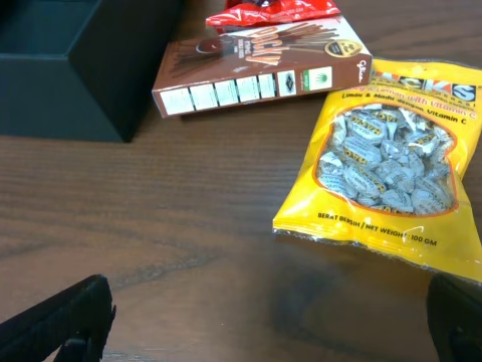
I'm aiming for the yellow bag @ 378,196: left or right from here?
right

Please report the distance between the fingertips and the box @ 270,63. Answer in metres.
0.167

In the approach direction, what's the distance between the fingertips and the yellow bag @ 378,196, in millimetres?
88

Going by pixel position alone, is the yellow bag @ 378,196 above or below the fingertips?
above

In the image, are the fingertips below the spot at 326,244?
yes

